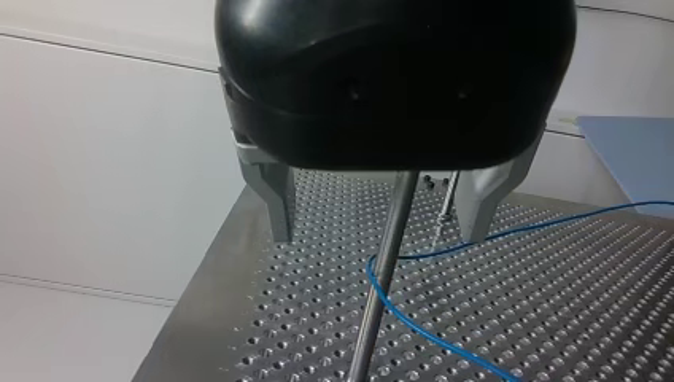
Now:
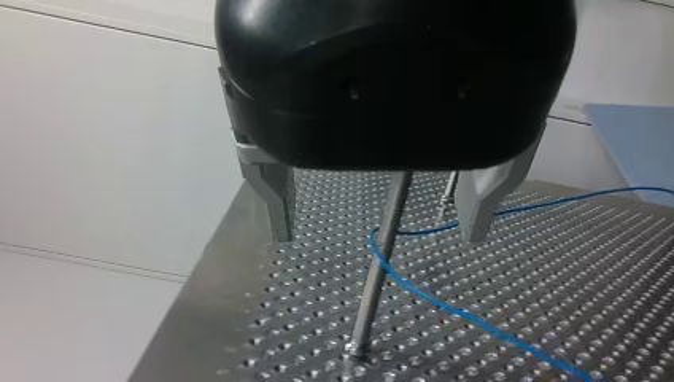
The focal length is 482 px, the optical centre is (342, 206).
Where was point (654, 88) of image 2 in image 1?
[647, 99]
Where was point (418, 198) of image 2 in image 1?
[414, 217]
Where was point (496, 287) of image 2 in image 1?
[499, 310]
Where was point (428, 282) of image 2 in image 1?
[427, 308]
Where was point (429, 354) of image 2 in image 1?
out of view
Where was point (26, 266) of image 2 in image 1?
[17, 295]
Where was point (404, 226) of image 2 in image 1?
[402, 248]
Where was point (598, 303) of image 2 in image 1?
[605, 324]
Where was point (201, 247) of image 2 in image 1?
[195, 270]
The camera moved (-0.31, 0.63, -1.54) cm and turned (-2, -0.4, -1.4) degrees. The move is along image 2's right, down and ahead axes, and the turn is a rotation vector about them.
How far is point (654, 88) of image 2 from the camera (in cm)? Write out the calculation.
Match in image 1: (647, 99)
Lens distortion: small
Without the rotation = (647, 99) rotated by (2, 0.4, 1.4) degrees = (657, 88)
Disparity in x = 657 − 654 = 3 px, too small to triangulate
Depth ≈ 121.8 cm
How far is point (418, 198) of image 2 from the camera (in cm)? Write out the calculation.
Match in image 1: (414, 217)
Lens distortion: small
Without the rotation = (414, 217) rotated by (2, 0.4, 1.4) degrees = (417, 202)
Disparity in y = 202 − 198 = 4 px, too small to triangulate
Depth ≈ 61.1 cm
